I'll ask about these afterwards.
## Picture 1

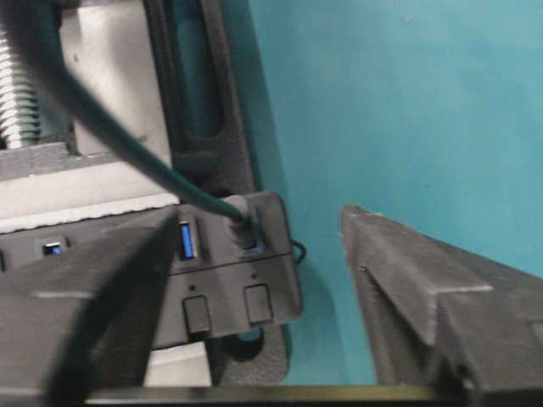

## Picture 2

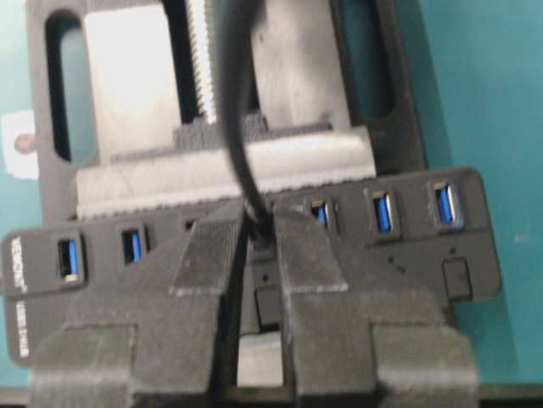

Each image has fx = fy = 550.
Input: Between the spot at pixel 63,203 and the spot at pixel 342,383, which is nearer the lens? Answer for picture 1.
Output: The spot at pixel 63,203.
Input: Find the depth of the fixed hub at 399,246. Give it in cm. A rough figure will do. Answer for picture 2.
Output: 18 centimeters.
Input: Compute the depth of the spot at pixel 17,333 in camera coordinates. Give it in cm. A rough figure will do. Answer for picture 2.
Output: 18 centimeters.
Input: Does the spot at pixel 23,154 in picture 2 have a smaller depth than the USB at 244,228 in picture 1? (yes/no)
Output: No.
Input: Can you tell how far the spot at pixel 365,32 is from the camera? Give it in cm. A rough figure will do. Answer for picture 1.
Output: 25 centimeters.
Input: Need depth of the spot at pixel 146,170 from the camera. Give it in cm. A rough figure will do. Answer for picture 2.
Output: 19 centimeters.
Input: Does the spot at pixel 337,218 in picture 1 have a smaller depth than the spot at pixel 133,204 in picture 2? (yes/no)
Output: No.
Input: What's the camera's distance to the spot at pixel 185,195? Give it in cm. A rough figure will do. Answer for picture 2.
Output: 18 centimeters.
